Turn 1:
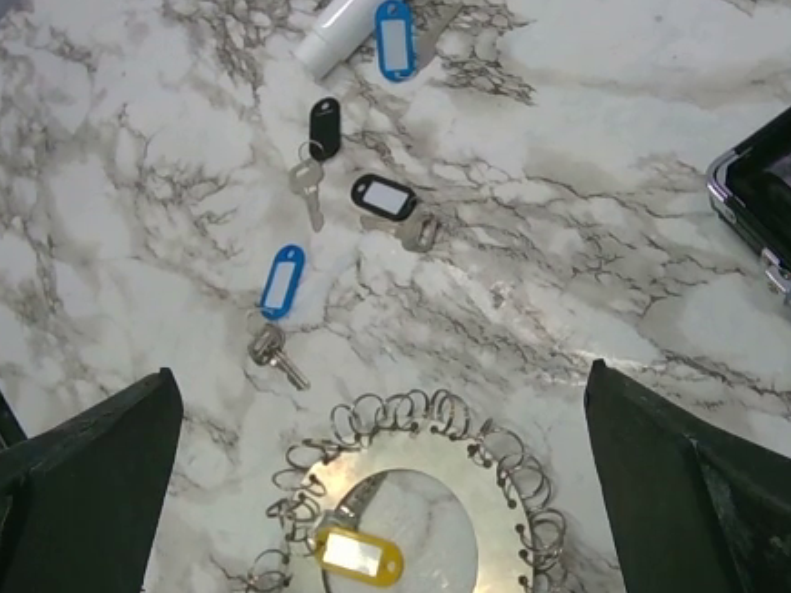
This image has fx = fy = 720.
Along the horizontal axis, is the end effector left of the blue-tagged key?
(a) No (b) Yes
(a)
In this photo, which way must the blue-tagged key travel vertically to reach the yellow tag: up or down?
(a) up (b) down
(b)
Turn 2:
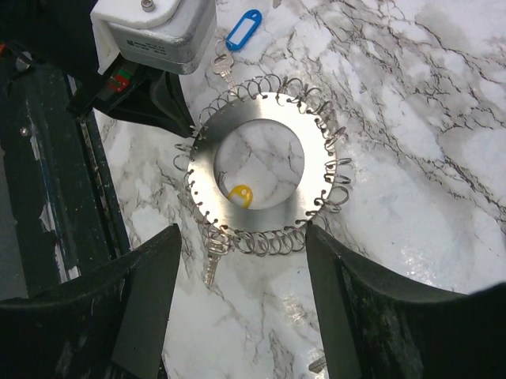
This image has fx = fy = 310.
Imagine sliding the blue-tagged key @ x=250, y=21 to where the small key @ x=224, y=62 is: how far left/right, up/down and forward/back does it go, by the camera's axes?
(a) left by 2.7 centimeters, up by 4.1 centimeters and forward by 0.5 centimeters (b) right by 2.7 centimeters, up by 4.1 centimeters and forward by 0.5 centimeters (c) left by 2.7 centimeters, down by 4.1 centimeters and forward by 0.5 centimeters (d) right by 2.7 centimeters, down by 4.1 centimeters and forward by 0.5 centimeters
(c)
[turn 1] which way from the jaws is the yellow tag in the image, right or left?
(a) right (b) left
(b)
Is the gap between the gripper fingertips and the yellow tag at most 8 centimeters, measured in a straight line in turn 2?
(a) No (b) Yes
(a)
